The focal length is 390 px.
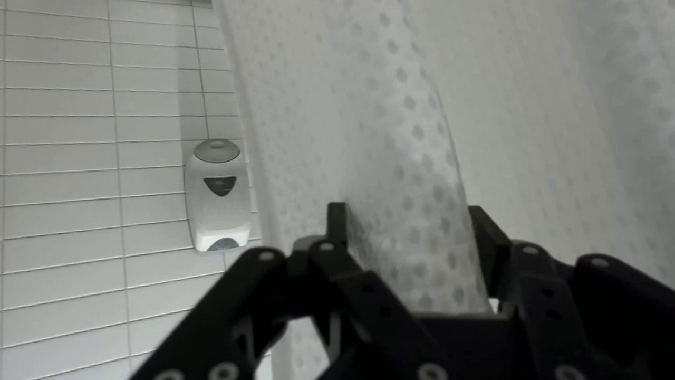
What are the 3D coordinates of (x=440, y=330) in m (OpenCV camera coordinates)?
(0.024, 0.033, 0.091)

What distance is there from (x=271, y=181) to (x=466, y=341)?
134mm

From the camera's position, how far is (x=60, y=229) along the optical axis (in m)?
0.852

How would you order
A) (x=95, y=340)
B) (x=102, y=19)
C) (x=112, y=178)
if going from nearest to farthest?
1. (x=95, y=340)
2. (x=112, y=178)
3. (x=102, y=19)

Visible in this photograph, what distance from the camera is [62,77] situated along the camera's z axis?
0.980 m

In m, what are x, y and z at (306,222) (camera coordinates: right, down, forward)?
(-0.015, 0.016, 0.184)

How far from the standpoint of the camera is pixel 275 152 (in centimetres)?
19.8

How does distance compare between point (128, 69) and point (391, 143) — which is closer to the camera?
point (391, 143)

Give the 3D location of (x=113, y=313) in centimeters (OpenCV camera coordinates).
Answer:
(-47.5, 26.2, 81.7)

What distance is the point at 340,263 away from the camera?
115 mm

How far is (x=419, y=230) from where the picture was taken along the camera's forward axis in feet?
0.471

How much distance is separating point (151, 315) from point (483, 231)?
2.851 feet

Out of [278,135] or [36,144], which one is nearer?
[278,135]

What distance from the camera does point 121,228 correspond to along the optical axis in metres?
0.888

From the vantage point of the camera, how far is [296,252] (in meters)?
0.129

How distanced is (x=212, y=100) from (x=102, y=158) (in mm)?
318

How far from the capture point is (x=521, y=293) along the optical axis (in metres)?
0.096

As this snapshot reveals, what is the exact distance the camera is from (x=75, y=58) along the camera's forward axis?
1009mm

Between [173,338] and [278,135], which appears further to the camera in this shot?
[278,135]

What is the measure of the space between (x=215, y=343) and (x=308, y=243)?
58mm

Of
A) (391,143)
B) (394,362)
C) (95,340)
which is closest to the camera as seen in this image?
(394,362)

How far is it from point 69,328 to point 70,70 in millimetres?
638

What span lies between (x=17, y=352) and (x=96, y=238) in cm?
24.9
